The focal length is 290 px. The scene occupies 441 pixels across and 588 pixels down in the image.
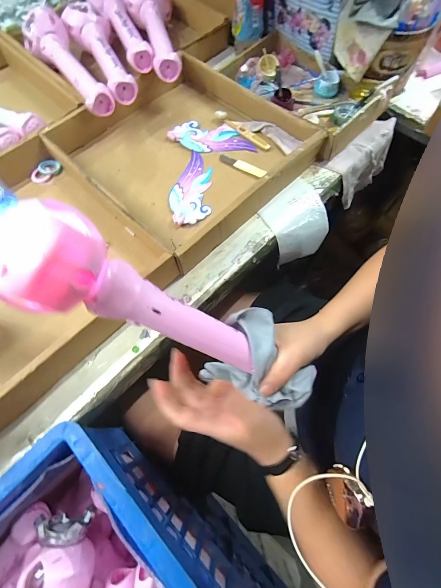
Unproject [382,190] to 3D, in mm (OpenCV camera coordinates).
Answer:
(473, -301, 844)

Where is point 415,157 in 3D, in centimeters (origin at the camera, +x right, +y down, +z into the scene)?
(55.2, -38.8, 82.1)

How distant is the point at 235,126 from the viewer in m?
0.57

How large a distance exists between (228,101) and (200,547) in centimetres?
78.1

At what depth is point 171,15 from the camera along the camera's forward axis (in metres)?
0.67

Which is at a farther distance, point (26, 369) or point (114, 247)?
point (114, 247)

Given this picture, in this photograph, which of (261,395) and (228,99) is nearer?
(261,395)

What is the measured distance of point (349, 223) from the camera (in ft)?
3.02

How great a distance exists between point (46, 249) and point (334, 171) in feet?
1.67

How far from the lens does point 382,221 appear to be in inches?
32.93

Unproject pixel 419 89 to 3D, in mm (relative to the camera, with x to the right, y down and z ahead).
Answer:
(421, -433, 613)

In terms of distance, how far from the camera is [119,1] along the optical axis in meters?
0.63

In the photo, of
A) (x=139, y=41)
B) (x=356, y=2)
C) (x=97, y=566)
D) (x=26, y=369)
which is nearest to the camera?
(x=26, y=369)

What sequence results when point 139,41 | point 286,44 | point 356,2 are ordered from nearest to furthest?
point 356,2 < point 139,41 < point 286,44

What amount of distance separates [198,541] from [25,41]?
3.243 feet

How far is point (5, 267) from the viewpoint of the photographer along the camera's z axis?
18.7 centimetres

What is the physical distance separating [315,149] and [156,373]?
49.3 cm

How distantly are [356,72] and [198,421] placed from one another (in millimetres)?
672

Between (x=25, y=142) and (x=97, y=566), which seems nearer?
(x=97, y=566)

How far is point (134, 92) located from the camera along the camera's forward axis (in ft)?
1.72

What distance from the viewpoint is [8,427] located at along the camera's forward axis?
0.38 metres

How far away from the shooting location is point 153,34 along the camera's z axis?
59.5 cm

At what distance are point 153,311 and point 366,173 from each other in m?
0.58
